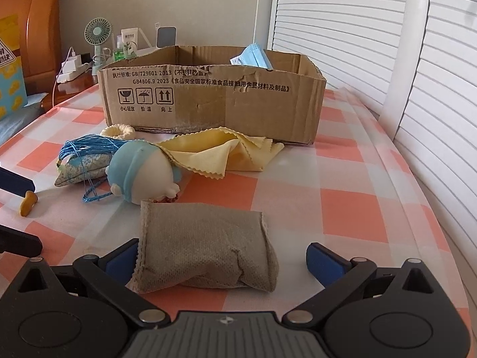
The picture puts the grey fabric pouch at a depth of 13.1 cm.
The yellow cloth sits 18.4 cm from the camera.
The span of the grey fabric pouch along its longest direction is 7.8 cm.
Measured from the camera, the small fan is 68.0 cm away.
